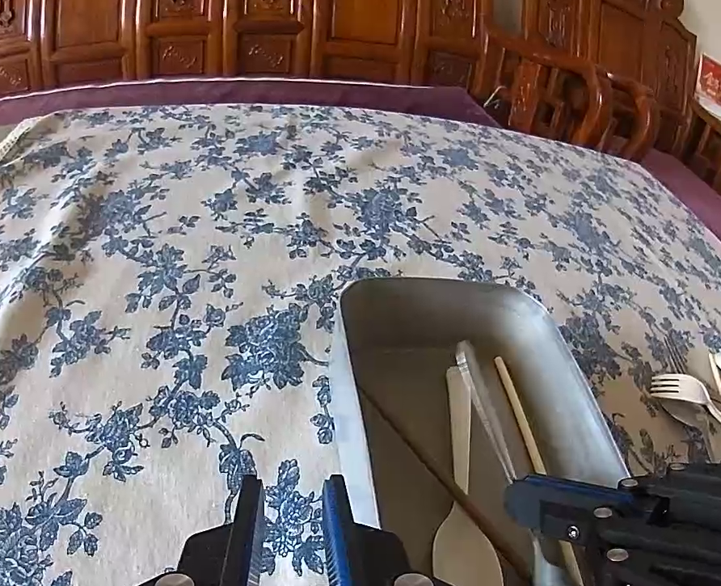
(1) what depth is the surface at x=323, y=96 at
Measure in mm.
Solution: 1062 millimetres.
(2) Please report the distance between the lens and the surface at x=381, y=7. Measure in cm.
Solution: 115.2 centimetres.
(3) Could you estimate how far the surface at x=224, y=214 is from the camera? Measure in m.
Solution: 0.394 metres.
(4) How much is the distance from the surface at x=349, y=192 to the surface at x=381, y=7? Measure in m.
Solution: 0.963 metres.
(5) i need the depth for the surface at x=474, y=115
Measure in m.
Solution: 1.098 metres.
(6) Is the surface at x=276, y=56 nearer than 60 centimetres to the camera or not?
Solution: No.
